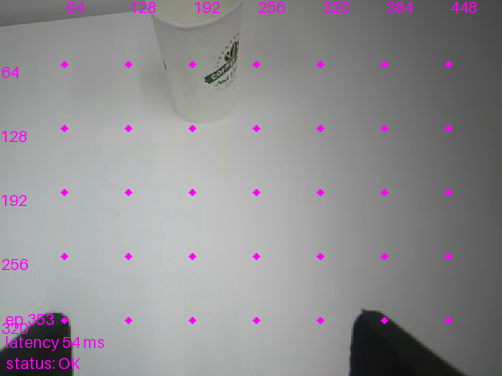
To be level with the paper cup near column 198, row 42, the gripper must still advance 33.8 centimeters.
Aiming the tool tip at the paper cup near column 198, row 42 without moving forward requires 0.7 centimeters left and 4.5 centimeters up.
